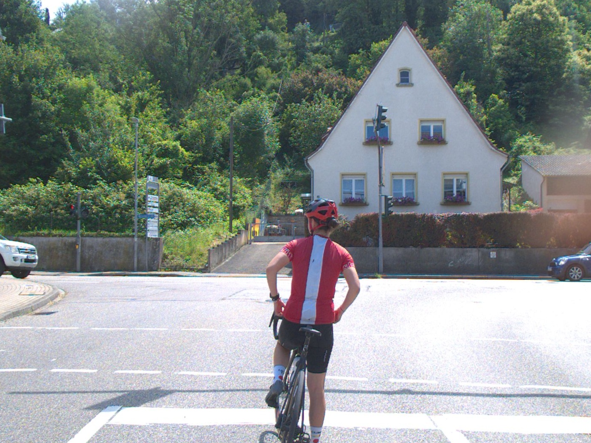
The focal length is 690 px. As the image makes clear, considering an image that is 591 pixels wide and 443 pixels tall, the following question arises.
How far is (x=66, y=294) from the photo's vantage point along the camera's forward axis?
677 inches

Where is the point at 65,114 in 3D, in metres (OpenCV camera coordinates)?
(-13.92, -6.20, 41.53)

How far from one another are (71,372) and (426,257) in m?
23.3

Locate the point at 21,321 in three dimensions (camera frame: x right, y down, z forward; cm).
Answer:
(-472, 165, 1177)

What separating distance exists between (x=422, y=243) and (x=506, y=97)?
153 ft

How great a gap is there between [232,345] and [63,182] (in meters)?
28.6

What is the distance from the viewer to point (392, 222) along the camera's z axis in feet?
96.7

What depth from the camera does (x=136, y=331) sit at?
411 inches

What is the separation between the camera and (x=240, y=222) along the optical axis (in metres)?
42.6

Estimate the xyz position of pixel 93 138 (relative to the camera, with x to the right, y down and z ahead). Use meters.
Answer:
(-11.12, -4.35, 37.68)

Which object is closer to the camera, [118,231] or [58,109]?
[118,231]

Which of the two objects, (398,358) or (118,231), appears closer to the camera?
(398,358)

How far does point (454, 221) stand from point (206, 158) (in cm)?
2870

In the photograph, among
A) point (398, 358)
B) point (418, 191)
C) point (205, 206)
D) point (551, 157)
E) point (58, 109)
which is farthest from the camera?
point (551, 157)

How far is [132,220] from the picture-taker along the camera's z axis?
32.9 m

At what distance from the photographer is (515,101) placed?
7400cm

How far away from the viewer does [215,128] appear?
53277 mm

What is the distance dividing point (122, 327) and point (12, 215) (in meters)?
25.0

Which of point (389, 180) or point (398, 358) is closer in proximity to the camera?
point (398, 358)

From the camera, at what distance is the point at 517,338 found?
32.5 ft

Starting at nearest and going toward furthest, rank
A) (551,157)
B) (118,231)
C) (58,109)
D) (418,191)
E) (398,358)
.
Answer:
1. (398,358)
2. (118,231)
3. (418,191)
4. (58,109)
5. (551,157)

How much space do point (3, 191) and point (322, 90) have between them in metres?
38.1

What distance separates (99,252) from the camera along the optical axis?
102 feet
